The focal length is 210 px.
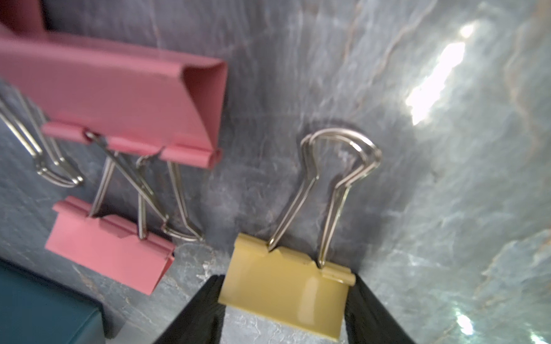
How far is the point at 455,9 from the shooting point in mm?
40

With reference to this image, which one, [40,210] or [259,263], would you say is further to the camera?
[40,210]

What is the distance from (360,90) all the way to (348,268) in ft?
0.231

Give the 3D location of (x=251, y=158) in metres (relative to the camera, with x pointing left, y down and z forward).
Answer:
(0.008, -0.004, 0.070)

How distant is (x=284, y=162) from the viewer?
68 millimetres

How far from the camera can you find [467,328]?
0.097m

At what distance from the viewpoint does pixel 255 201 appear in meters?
0.081

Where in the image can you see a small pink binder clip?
(108, 249)

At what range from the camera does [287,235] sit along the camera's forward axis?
0.087 m

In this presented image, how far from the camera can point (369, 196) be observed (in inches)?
2.67

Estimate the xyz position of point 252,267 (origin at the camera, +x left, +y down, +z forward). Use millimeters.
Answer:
(9, 36, 86)

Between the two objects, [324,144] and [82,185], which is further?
[82,185]

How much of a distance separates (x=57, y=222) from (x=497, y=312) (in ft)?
0.631

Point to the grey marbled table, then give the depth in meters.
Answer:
[435,150], 0.055 meters

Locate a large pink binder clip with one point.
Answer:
(111,94)

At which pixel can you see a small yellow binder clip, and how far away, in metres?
(273, 279), 0.086 metres

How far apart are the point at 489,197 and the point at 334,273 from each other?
5.6 cm

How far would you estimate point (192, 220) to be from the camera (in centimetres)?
9.7

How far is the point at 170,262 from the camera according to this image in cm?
11.0

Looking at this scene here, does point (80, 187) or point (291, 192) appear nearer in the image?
point (291, 192)

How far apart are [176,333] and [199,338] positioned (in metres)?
0.017
